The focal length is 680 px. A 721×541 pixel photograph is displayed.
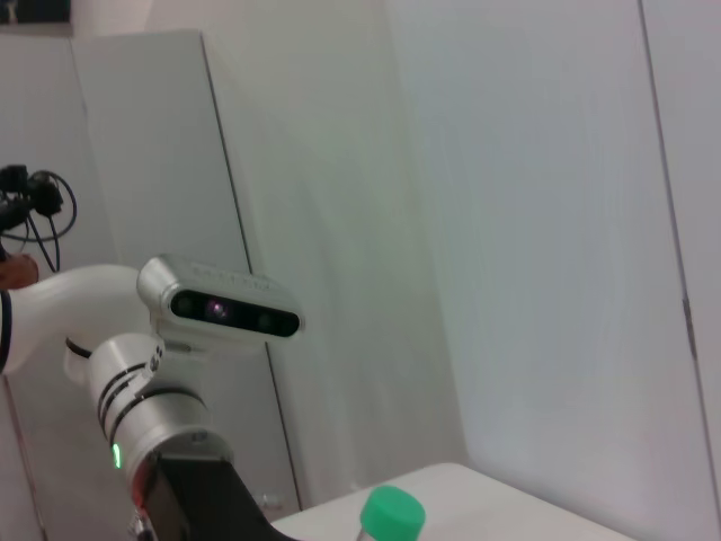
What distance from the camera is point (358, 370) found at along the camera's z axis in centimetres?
152.7

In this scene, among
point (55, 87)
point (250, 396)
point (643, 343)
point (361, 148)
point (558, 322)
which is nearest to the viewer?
point (643, 343)

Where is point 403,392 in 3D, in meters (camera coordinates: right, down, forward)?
(0.073, 0.242, 1.378)

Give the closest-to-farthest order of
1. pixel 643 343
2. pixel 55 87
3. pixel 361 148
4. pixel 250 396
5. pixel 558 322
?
pixel 643 343, pixel 558 322, pixel 361 148, pixel 55 87, pixel 250 396

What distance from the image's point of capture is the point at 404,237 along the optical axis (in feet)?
4.122

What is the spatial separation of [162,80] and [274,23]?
45.2 cm

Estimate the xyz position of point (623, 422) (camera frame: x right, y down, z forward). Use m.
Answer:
(0.240, 0.140, 0.647)

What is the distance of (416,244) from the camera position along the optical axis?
1227 mm

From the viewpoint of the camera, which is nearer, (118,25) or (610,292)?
(610,292)

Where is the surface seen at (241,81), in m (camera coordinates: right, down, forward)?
(-0.316, -0.479, 1.714)

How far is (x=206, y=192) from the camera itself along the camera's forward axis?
73.73 inches

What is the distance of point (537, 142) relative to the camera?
26.57 inches

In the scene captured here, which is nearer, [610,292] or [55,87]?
[610,292]

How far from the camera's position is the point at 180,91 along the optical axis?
1831mm

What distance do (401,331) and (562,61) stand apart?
0.778 meters

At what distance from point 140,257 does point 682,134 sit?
1510mm

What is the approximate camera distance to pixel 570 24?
0.612 meters

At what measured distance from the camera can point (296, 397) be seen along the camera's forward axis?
6.169ft

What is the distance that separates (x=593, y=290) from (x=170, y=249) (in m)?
1.396

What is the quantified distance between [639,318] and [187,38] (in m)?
1.580

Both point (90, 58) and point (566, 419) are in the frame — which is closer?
point (566, 419)

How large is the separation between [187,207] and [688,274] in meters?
1.504

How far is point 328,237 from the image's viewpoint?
4.982 ft
